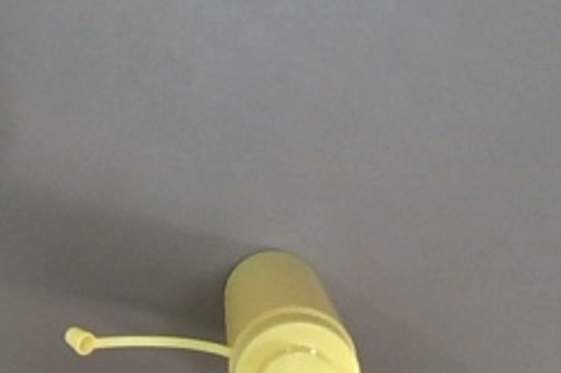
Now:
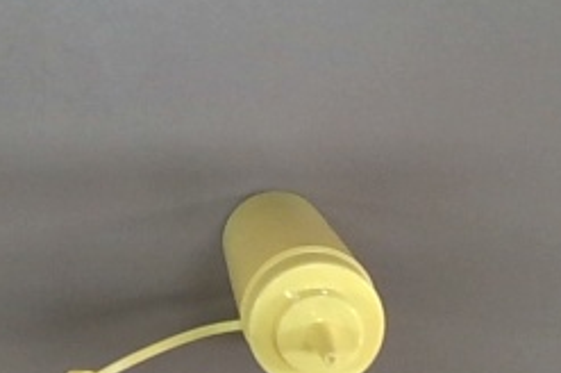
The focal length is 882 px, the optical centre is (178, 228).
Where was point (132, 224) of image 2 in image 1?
[157, 228]
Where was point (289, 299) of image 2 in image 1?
[285, 347]
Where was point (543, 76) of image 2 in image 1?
[560, 256]
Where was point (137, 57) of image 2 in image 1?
[226, 88]
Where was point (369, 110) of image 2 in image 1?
[402, 220]
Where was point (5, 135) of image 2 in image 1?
[82, 103]
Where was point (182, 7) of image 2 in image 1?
[283, 63]
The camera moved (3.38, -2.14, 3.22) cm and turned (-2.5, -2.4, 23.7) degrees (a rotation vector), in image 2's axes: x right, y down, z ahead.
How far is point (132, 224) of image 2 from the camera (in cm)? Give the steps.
Match in image 1: (157, 228)
Lens distortion: small
Without the rotation = (157, 228) rotated by (2.5, 2.4, -23.7) degrees = (187, 191)
Disparity in x = 187 - 132 = 55 px
Pixels from centre = 187 - 178 = 9 px
Depth = (focal length · move right - pixels from centre · move ahead) / disparity = (882 · 3.38 - 9 · 3.22) / 55 = (2981.16 - 28.98) / 55 = 2952.18 / 55 = 53.7 cm
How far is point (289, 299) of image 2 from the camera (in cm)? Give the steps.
Match in image 1: (285, 347)
Lens distortion: small
Without the rotation = (285, 347) rotated by (2.5, 2.4, -23.7) degrees = (352, 249)
Disparity in x = 352 - 289 = 63 px
Pixels from centre = 352 - 178 = 174 px
Depth = (focal length · move right - pixels from centre · move ahead) / disparity = (882 · 3.38 - 174 · 3.22) / 63 = (2981.16 - 560.28) / 63 = 2420.88 / 63 = 38.4 cm
